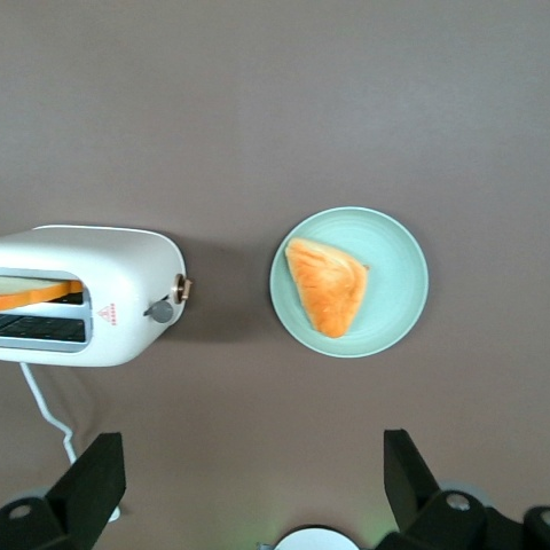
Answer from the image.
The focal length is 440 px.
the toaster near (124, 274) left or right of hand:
Left.
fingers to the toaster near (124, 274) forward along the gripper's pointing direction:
29.9 cm.
